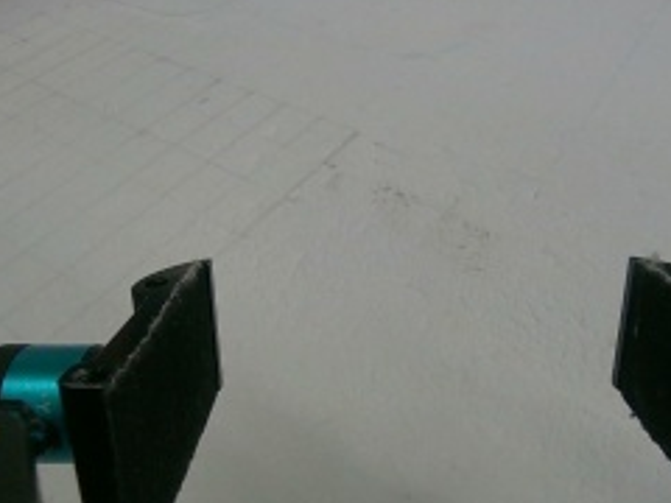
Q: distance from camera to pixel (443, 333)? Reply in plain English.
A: Looking through the camera, pixel (443, 333) is about 7.1 inches away.
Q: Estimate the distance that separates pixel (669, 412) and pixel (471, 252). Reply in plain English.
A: The direct distance between pixel (669, 412) and pixel (471, 252) works out to 4.7 inches.
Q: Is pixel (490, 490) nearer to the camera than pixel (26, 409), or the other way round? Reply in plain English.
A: Between pixel (490, 490) and pixel (26, 409), the nearer to the camera turns out to be pixel (26, 409).
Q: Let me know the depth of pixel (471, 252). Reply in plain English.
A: The camera sees pixel (471, 252) at a depth of 8.0 inches.
